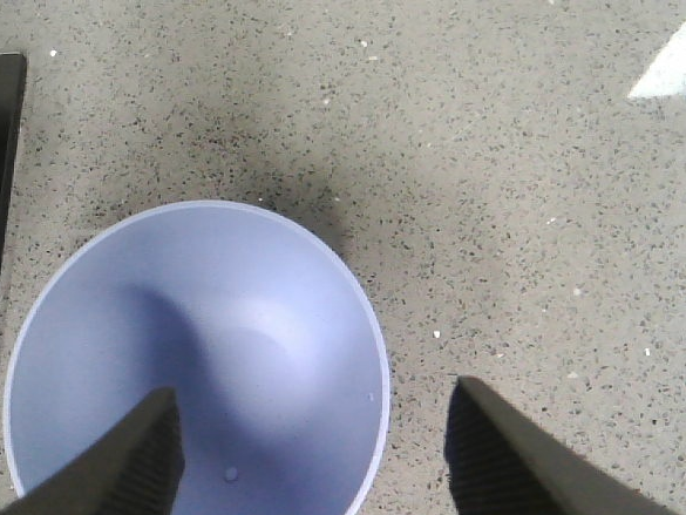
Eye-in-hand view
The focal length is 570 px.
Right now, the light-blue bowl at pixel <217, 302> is 187 mm from the gripper tips.
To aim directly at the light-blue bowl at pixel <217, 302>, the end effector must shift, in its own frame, down.
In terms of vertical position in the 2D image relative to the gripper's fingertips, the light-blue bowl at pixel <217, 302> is further up.
